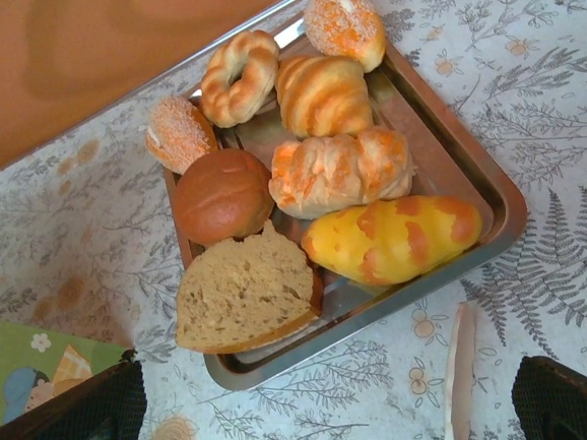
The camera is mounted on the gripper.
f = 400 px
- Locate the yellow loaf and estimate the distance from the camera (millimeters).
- (397, 239), 250 mm
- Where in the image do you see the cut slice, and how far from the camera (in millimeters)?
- (248, 295), 292 mm
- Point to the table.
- (565, 122)
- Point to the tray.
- (504, 203)
